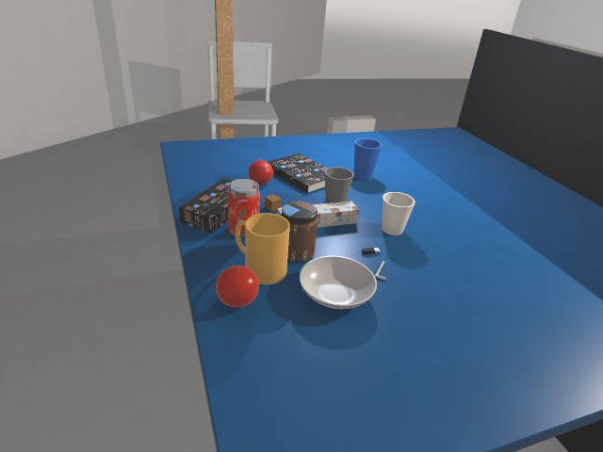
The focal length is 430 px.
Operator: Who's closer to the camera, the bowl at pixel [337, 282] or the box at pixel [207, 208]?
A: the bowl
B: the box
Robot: A
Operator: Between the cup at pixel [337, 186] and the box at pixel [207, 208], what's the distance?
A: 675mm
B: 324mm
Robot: B
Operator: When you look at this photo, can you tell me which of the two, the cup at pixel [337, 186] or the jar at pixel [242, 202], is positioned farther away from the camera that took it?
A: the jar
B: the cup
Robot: B
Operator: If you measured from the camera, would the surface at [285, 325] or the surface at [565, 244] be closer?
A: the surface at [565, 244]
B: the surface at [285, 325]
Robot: B
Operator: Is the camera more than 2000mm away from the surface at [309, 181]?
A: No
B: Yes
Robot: A
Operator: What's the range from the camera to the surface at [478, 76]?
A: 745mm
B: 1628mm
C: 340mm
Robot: B
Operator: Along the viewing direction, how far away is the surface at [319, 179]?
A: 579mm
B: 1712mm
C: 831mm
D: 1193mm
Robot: D
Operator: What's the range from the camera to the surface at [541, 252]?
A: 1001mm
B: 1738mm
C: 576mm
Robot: A
